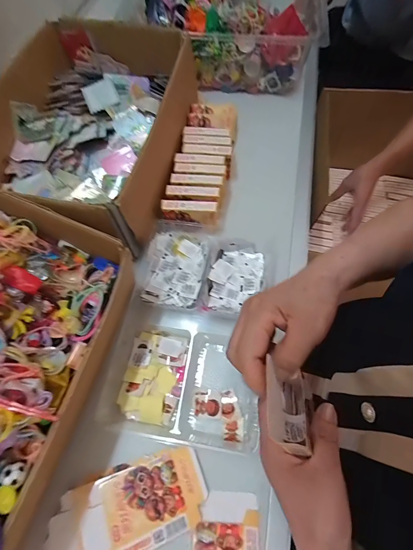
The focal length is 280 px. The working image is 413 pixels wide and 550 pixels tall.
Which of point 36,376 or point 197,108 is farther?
point 197,108

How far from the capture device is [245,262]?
47.0 centimetres

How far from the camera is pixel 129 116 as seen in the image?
0.529m

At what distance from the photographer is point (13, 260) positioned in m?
0.328

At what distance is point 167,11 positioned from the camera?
0.634m

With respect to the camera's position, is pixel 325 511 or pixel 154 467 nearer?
pixel 325 511

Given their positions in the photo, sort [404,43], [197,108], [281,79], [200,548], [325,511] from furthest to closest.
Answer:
[404,43], [281,79], [197,108], [200,548], [325,511]

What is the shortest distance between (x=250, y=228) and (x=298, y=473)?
33.45 inches

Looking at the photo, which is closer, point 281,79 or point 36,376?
point 36,376

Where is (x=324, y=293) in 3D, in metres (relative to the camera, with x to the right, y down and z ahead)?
(0.102, 0.016, 0.241)

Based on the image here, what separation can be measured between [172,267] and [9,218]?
23.1 cm

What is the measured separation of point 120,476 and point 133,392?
96mm

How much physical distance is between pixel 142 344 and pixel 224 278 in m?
0.164

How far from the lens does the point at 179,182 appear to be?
48.5 centimetres

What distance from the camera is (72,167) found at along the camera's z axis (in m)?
0.516

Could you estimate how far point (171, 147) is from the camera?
490mm

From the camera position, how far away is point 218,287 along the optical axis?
45.1 centimetres

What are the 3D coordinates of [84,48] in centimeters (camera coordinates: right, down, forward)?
(-25.9, -48.2, 59.2)

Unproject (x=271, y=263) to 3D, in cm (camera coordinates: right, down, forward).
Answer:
(24.8, -4.2, 106.6)

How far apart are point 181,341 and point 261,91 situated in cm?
62.8

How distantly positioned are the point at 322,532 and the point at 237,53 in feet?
2.593

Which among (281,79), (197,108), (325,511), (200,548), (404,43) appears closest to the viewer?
(325,511)

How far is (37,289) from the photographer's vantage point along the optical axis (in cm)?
33.2
